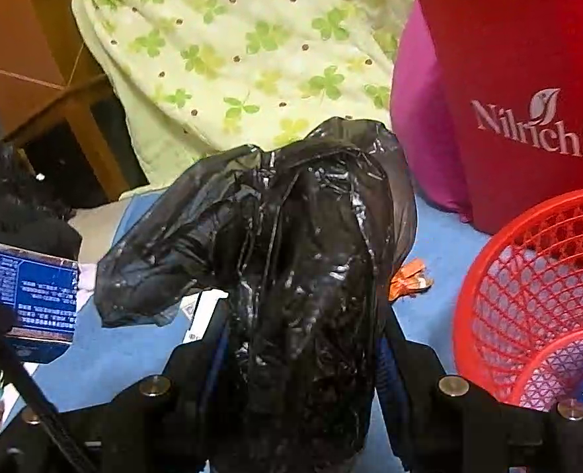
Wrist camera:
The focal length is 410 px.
Q: Tell me how far into the scene the spot at (x=142, y=251) sits, measured from the camera. [meters]
A: Approx. 0.096 metres.
Q: Estimate depth: the red basket near (x=556, y=238). [meters]
A: Approx. 0.271 metres.
Q: I want the one farther from the camera, the spot at (x=8, y=204) or the crumpled black plastic bag near (x=291, y=265).
A: The spot at (x=8, y=204).
Q: Report the depth value at the spot at (x=160, y=72). [meters]
A: Approx. 1.089 metres.
